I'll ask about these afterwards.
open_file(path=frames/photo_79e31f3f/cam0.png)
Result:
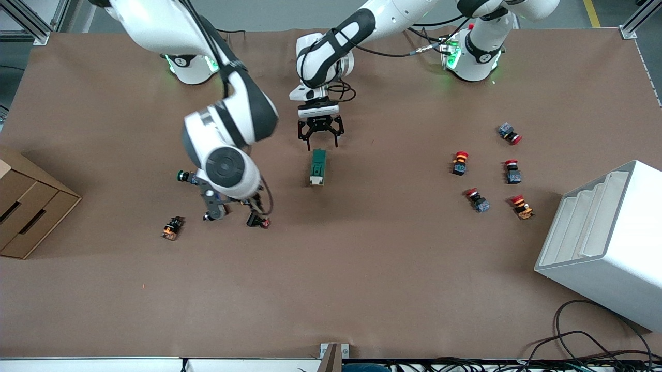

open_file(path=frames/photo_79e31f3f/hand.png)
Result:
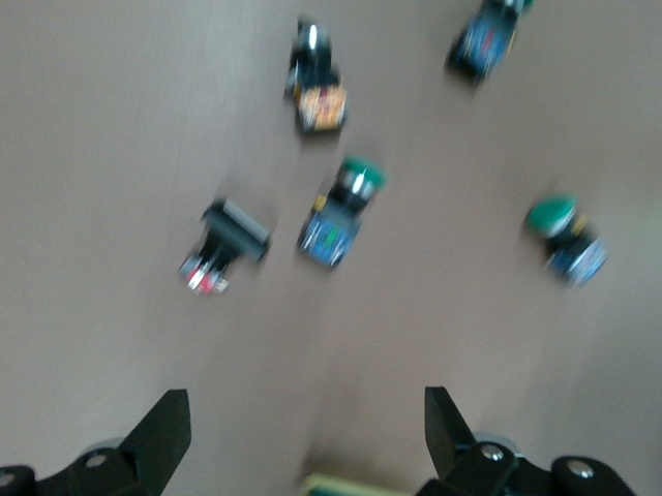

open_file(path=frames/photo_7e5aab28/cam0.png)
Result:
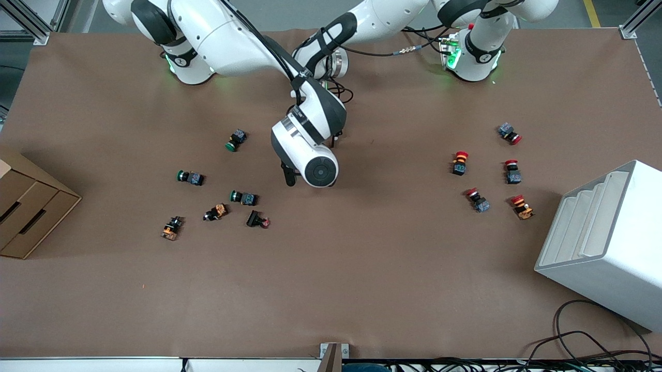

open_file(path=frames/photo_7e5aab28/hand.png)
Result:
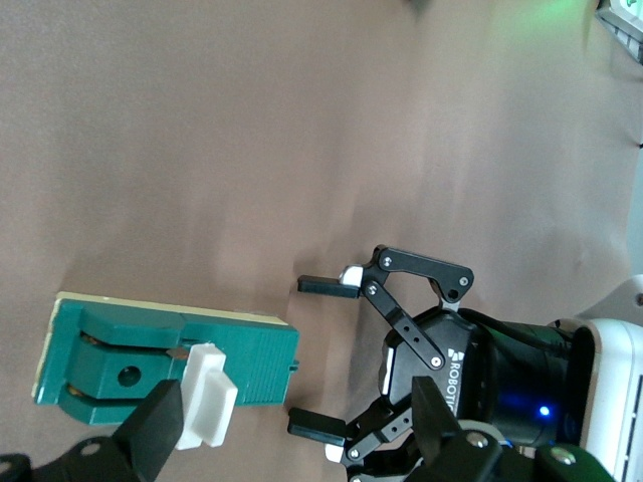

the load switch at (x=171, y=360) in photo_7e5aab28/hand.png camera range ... 0.167 meters
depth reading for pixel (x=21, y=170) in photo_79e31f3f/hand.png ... 0.267 meters
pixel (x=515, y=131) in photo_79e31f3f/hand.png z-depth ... 0.358 meters
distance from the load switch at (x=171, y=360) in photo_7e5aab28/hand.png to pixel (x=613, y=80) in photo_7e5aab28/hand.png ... 0.588 meters
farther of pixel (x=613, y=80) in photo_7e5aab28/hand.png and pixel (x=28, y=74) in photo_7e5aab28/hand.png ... Pixel (x=613, y=80) in photo_7e5aab28/hand.png
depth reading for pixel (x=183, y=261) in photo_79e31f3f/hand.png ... 0.290 meters
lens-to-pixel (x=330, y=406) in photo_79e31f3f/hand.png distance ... 0.337 meters
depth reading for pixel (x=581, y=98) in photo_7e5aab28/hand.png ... 0.441 meters
